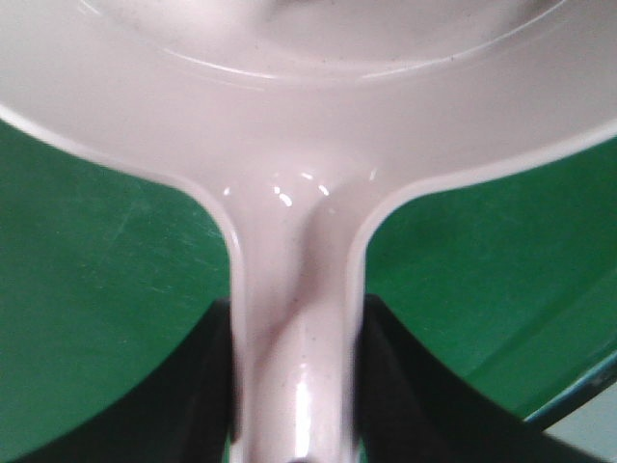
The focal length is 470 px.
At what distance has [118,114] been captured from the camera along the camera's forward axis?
12.8 cm

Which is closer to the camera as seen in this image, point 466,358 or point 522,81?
point 522,81

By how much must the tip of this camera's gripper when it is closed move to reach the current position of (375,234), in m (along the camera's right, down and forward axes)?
(0.033, -0.020, 0.076)

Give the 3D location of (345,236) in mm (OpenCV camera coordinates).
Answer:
(12, 6, 106)

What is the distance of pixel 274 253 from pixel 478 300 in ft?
0.441

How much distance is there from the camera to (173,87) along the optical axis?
141 mm

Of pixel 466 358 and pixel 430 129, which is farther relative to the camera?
pixel 466 358

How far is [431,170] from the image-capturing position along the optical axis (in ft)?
0.381

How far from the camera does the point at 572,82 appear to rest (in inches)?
4.55

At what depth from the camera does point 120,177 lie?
20.1cm

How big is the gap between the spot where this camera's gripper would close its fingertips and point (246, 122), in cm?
6.0

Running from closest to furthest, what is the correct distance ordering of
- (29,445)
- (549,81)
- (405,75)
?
(549,81) → (405,75) → (29,445)

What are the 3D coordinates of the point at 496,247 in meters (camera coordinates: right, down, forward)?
(0.083, 0.015, 0.194)

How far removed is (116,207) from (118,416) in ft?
0.503

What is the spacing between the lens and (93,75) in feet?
0.435

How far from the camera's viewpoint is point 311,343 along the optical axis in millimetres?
96

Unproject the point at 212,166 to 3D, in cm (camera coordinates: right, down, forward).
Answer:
(-2.1, -1.2, 12.5)

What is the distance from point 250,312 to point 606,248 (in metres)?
0.155

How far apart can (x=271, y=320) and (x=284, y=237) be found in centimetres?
1.9

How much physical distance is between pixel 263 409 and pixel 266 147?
0.077 meters

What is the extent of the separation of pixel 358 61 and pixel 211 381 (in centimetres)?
10.0

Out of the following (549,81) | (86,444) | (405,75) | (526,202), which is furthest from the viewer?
(526,202)

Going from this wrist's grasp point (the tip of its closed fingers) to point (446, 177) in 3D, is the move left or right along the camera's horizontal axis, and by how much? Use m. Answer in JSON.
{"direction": "right", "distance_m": 0.037}

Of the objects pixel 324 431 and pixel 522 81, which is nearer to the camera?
pixel 324 431

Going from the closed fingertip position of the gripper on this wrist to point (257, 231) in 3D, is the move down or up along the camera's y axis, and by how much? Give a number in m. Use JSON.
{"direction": "up", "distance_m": 0.025}

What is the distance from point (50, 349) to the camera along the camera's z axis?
269mm

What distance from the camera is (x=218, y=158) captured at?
0.128 metres
